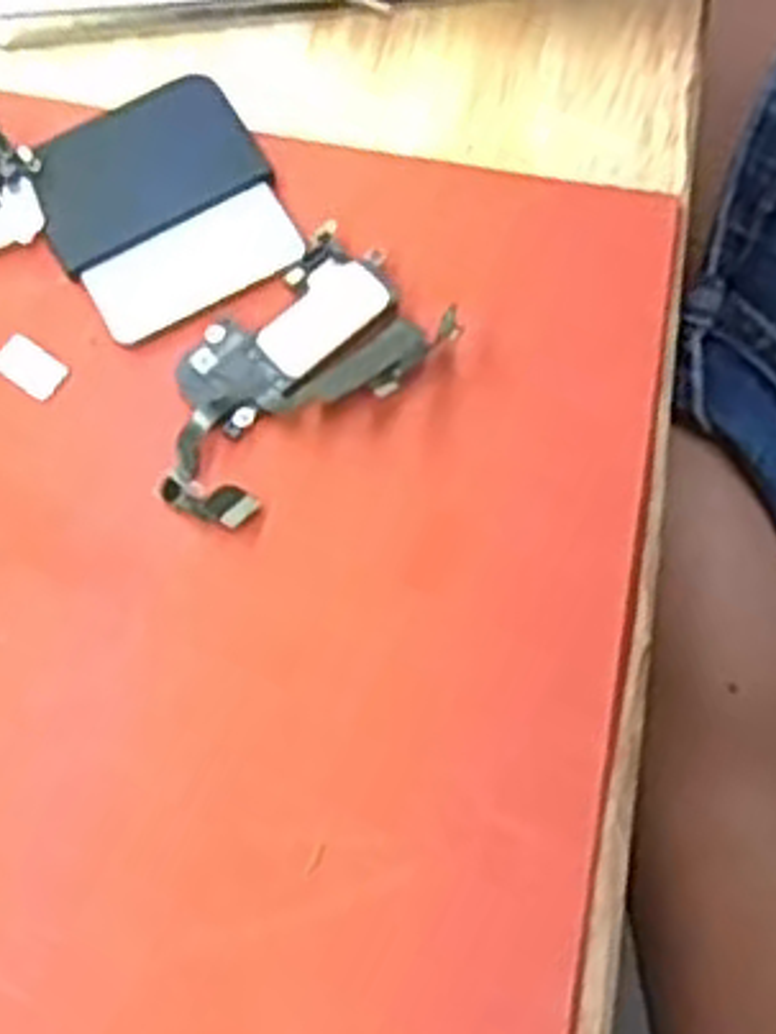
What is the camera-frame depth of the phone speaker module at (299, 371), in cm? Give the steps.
Edges: (160, 493), (393, 283)
Actual span across the line of sight ≈ 5.1 cm
Span in the image = √((393 - 160)² + (493 - 283)²) = 314 px
Focal length ≈ 1460 px
Depth = focal length · actual span / span in the image = 1460 · 5.1 / 314 = 23.7 cm
